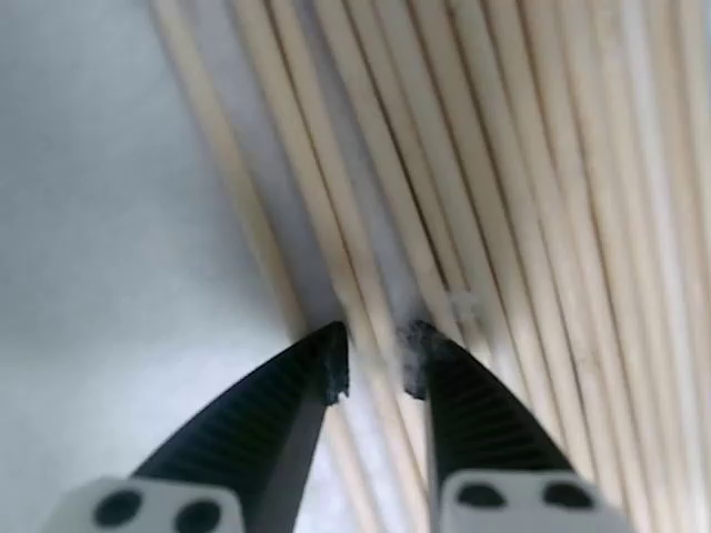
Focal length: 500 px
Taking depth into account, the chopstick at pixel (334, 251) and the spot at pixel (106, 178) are 55 mm apart.
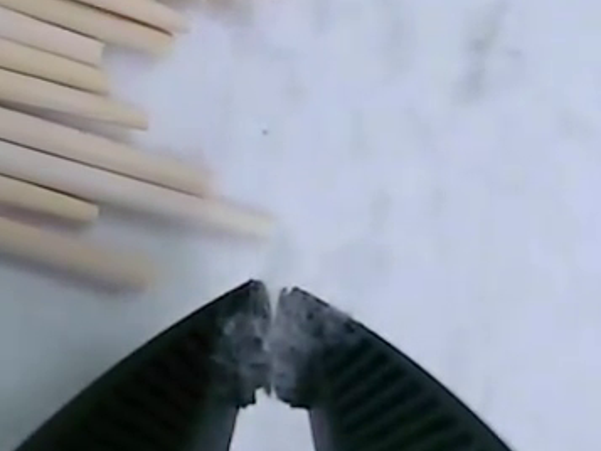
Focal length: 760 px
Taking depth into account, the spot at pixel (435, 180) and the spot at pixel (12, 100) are 87 mm apart.
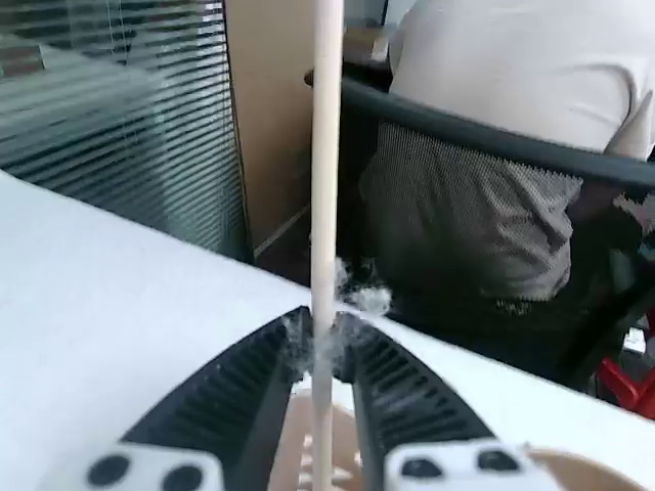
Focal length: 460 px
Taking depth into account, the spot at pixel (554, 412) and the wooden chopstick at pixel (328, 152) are 358 mm apart.
